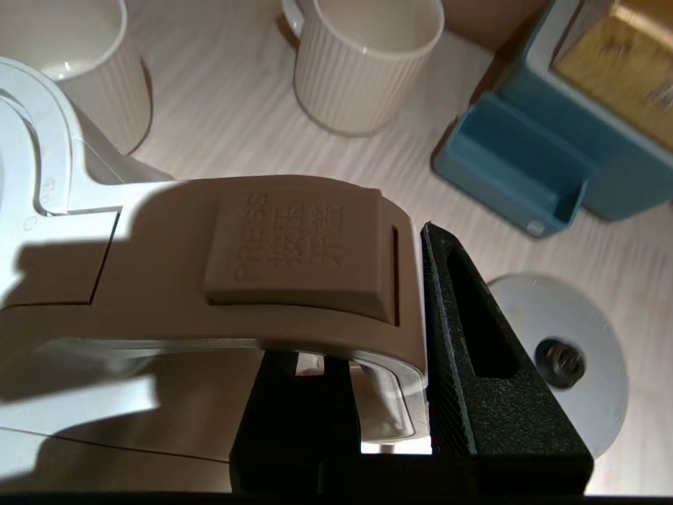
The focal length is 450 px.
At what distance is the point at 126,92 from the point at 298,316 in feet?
0.897

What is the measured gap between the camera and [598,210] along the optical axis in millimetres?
396

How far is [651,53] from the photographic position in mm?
281

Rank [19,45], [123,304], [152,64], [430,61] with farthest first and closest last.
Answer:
[430,61]
[152,64]
[19,45]
[123,304]

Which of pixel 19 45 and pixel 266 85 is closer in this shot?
pixel 19 45

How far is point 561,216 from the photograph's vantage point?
373mm

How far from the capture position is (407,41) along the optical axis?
329mm

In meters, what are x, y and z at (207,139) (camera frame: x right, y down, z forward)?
(-0.099, -0.087, 0.349)

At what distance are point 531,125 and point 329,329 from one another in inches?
13.50

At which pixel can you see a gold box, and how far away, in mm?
(671, 86), 289 mm

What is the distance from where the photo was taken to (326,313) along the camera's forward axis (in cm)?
6.7

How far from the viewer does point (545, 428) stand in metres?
0.069

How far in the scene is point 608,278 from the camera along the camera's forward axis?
38.8cm

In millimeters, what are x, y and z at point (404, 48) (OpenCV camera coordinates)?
(51, -151, 334)

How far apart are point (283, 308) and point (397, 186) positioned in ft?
1.029

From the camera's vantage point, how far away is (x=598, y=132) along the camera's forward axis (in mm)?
330

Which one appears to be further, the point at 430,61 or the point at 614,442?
the point at 430,61

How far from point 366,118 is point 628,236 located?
0.884 feet
